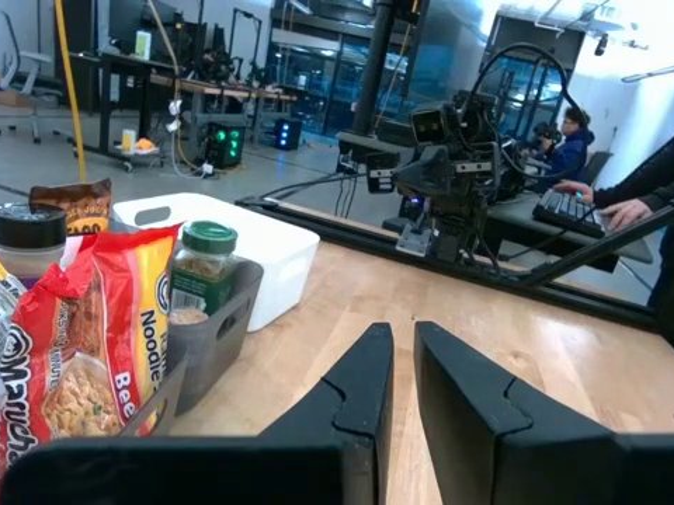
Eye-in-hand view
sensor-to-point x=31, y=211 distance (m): 0.34
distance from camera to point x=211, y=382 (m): 0.35
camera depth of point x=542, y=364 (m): 0.52
